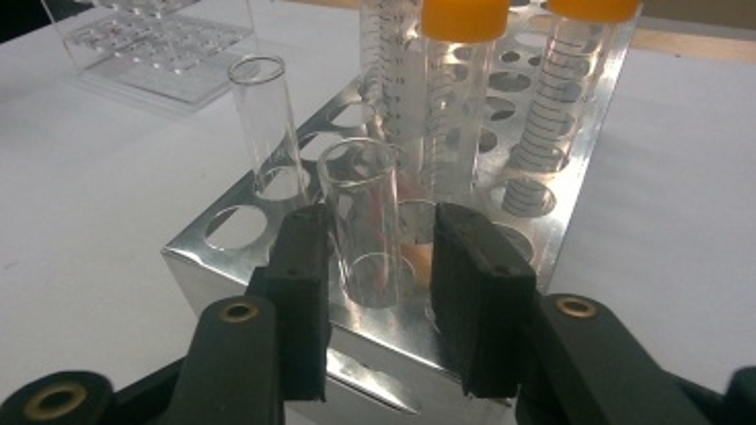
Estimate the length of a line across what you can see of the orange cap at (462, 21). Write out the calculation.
Physical span ≈ 2.0 cm
Endpoints: (422, 21), (506, 21)
Span in the image = 506 − 422 = 84 px
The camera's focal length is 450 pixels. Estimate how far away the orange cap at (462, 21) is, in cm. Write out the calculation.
Distance = focal length × physical span / span in the image = 450 × 2.0 / 84 = 10.7 cm
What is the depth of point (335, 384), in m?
0.13
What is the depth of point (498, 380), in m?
0.08
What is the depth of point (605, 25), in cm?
11.1
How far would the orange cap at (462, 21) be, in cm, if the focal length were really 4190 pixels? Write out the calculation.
Distance = focal length × physical span / span in the image = 4190 × 2.0 / 84 = 99.8 cm
